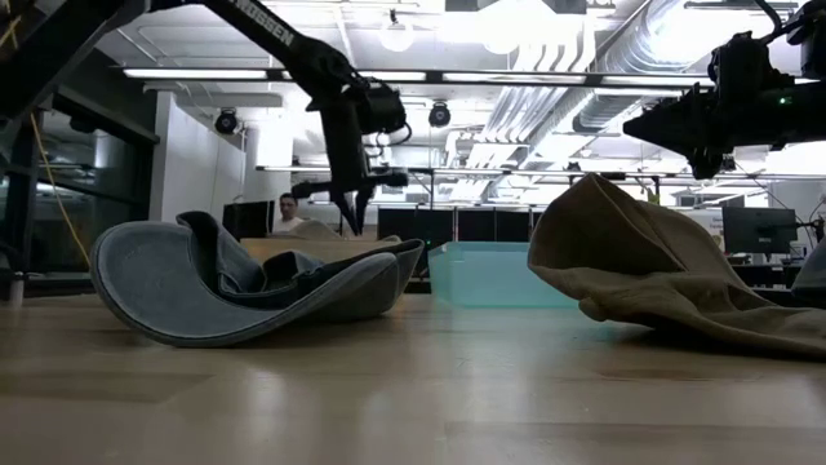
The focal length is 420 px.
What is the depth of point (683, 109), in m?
0.445
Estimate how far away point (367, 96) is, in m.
0.639
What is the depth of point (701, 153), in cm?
50.7
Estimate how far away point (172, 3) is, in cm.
53.5
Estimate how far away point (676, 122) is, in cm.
44.7
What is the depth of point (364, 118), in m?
0.647
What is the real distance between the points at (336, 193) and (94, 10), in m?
0.348
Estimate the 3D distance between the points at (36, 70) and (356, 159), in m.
0.365
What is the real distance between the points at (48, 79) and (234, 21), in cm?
22.2
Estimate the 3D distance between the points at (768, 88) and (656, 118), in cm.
9.6
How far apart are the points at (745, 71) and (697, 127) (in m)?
0.066
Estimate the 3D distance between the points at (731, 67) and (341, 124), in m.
0.452
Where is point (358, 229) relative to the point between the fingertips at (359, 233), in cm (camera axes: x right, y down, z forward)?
-0.1, -0.6, -1.2
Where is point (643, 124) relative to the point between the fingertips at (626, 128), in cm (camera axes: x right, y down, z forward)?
1.0, 0.0, -1.7
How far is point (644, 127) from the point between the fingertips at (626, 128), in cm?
2.1
